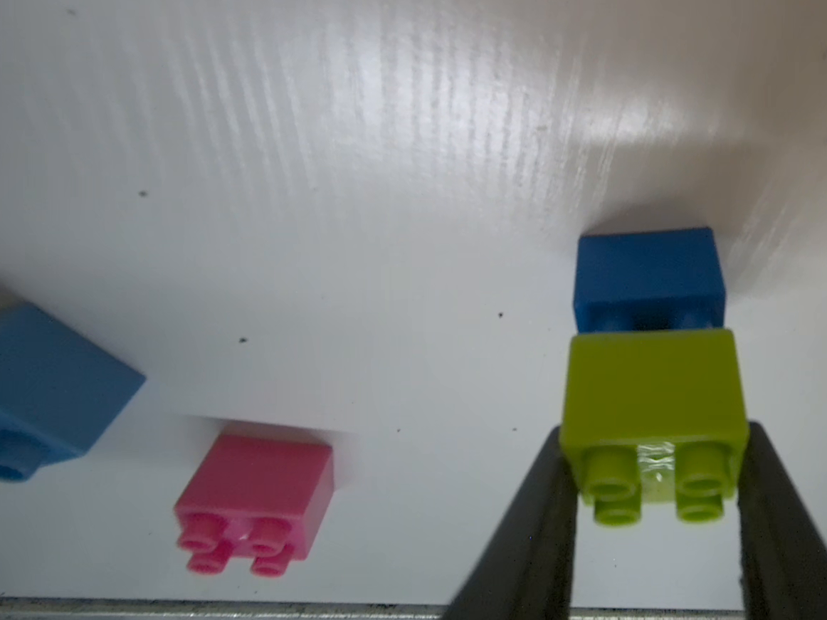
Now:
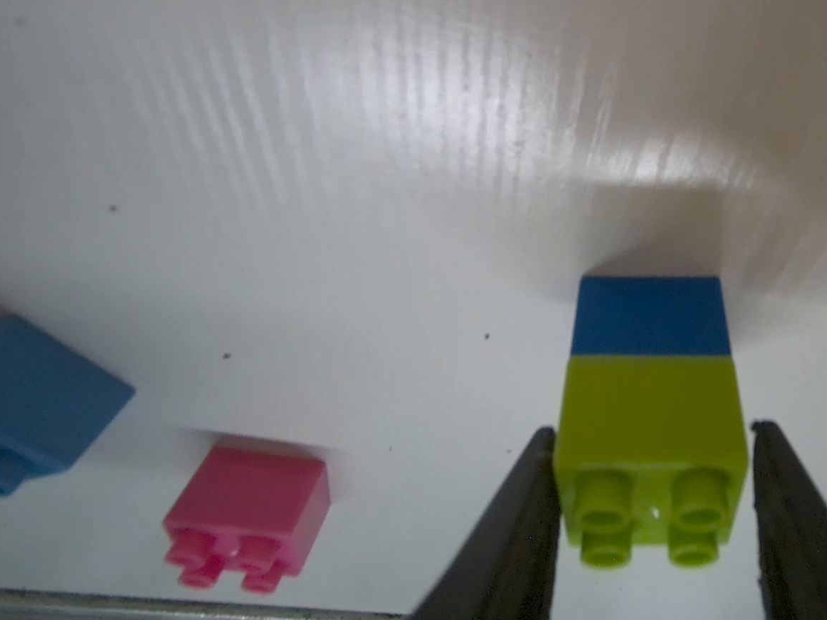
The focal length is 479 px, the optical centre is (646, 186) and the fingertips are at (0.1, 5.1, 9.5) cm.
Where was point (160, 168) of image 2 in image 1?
[194, 153]
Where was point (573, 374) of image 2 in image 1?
[577, 352]
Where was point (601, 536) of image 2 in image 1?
[611, 502]
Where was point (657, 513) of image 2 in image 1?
[662, 478]
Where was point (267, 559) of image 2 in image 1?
[278, 541]
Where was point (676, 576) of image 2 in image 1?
[684, 529]
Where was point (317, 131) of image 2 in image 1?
[351, 117]
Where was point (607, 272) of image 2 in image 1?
[606, 229]
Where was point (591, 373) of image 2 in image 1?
[594, 351]
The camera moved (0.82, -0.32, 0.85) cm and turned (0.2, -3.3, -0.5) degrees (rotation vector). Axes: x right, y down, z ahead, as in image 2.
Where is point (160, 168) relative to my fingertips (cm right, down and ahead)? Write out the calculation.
Match in image 1: (194, 153)
Lens distortion: small
Corrected for the turn = (194, 153) rotated by (-0.2, 3.3, 0.5) degrees = (244, 153)
Disparity in x = 244 - 160 = 84 px
Pixels from centre = 244 - 646 = -402 px
Depth = (focal length * move right - pixels from centre * move ahead) / disparity = (479 * 0.82 - (-402) * 0.85) / 84 = (392.78 - (-341.7)) / 84 = 734.48 / 84 = 8.7 cm
Right of the camera = (x - centre x) * depth / focal length = (160 - 646) * 8.7 / 479 = -8.8 cm
Down from the camera = (y - centre y) * depth / focal length = (168 - 186) * 8.7 / 479 = -0.3 cm
Offset = (right, down, depth) - fingertips = (-8.8, -0.3, 8.7) - (0.1, 5.1, 9.5) = (-8.9, -5.4, -0.8) cm
Would the fingertips close on that exact spot? no
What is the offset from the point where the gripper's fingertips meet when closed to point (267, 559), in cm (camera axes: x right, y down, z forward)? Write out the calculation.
Match in image 1: (278, 541)
Lens distortion: small
Corrected for the turn = (278, 541) rotated by (-0.2, 3.3, 0.5) degrees = (316, 526)
Disparity in x = 316 - 267 = 49 px
Pixels from centre = 316 - 646 = -330 px
Depth = (focal length * move right - pixels from centre * move ahead) / disparity = (479 * 0.82 - (-330) * 0.85) / 49 = (392.78 - (-280.5)) / 49 = 673.28 / 49 = 13.7 cm
Right of the camera: about -10.9 cm
Down from the camera: about 10.0 cm
Offset = (right, down, depth) - fingertips = (-10.9, 10.0, 13.7) - (0.1, 5.1, 9.5) = (-11.0, 4.9, 4.2) cm
Would the fingertips close on that exact spot? no
